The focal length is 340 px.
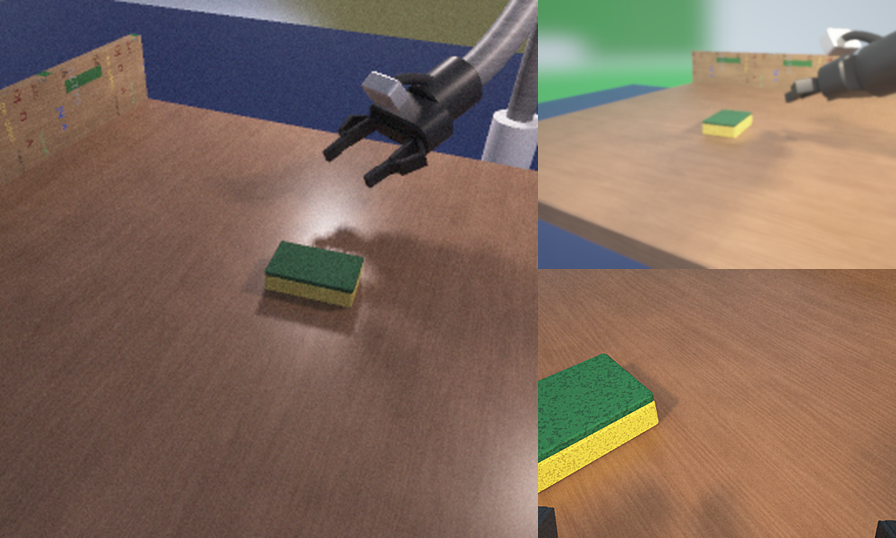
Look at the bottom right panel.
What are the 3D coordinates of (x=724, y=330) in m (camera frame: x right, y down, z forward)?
(0.007, -0.069, 0.324)

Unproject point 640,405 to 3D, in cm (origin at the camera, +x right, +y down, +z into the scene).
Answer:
(-4.8, 0.1, 20.9)

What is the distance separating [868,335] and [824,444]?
0.484ft

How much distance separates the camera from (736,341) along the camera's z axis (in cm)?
30.8

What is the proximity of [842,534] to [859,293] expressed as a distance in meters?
0.292

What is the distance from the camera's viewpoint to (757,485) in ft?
0.627

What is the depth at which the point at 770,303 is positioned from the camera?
363 mm

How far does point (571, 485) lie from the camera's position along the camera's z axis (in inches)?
7.63

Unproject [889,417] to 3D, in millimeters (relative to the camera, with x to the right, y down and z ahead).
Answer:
(115, 9, 229)

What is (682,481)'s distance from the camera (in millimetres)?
194

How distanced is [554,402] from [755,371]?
0.486ft

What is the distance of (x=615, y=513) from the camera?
0.179 m

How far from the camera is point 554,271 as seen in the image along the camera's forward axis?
45.8 cm

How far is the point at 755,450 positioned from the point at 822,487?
4.5 centimetres

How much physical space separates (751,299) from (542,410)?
25.0cm

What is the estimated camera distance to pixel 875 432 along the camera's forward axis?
0.219 m

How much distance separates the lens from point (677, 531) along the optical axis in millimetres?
171

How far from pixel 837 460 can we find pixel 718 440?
73 millimetres
